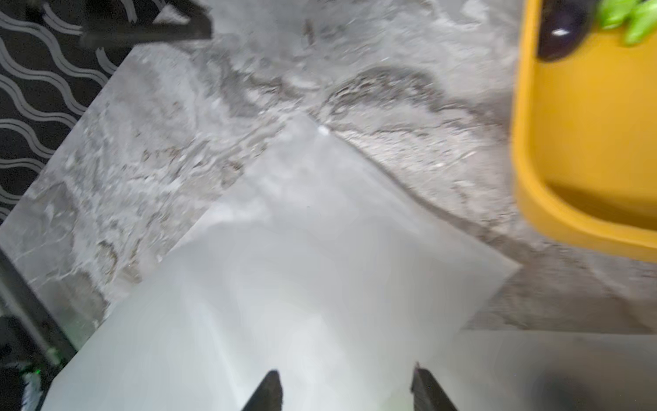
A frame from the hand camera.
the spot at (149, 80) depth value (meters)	0.44
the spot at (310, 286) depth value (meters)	0.25
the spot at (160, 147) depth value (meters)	0.38
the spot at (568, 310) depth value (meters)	0.19
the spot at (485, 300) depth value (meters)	0.21
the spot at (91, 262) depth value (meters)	0.35
